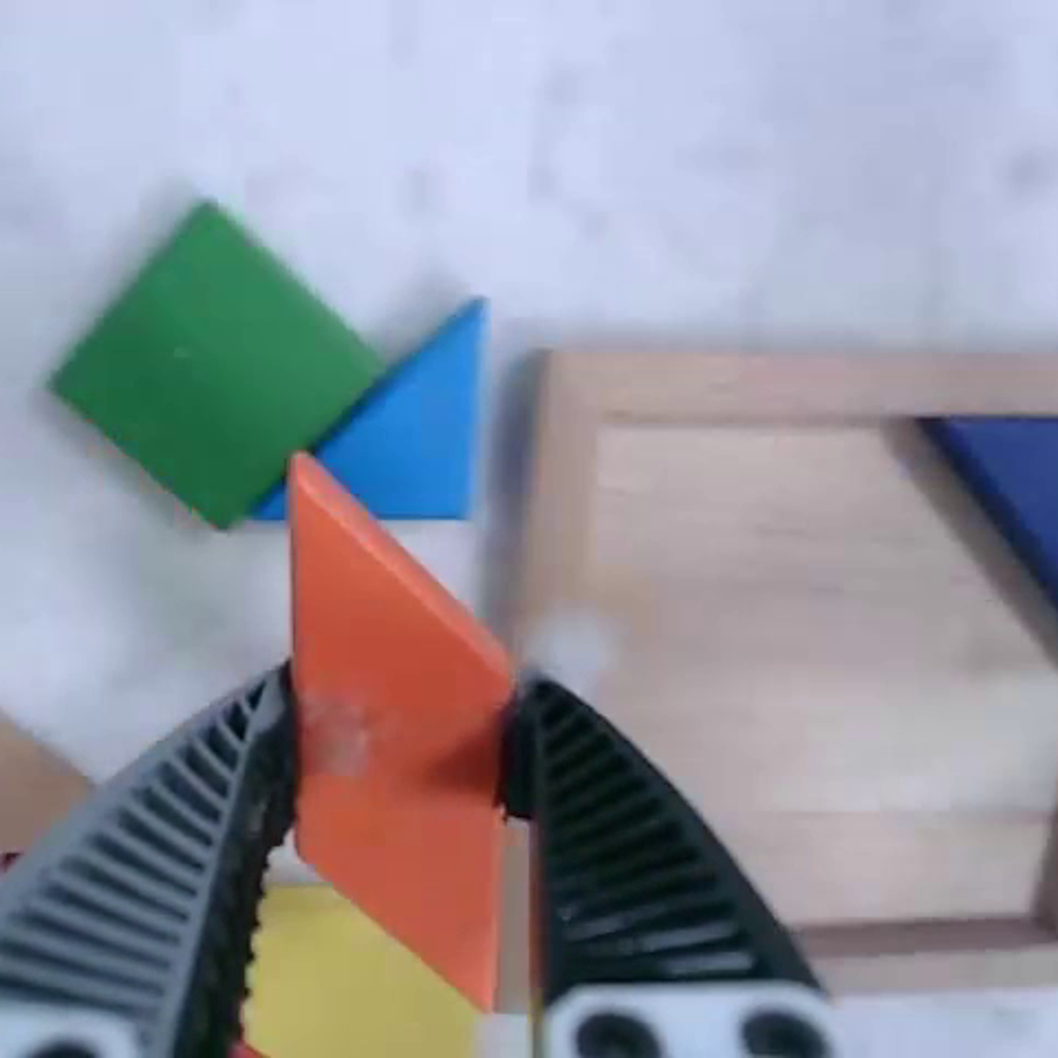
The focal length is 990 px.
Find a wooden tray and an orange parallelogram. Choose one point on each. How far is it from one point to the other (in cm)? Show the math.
Wooden tray: pixel (556, 514), depth: about 16.3 cm
Orange parallelogram: pixel (369, 591), depth: about 11.3 cm
Difference in the image plane: about 3.1 cm
Depth difference = 16.3 - 11.3 = 5.0 cm
Straight-line distance = sqrt(difference in the image plane^2 + depth difference^2) = sqrt(3.1^2 + 5.0^2) = 5.9 cm
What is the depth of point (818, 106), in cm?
15.0
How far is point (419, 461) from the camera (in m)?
0.153
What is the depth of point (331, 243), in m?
0.151
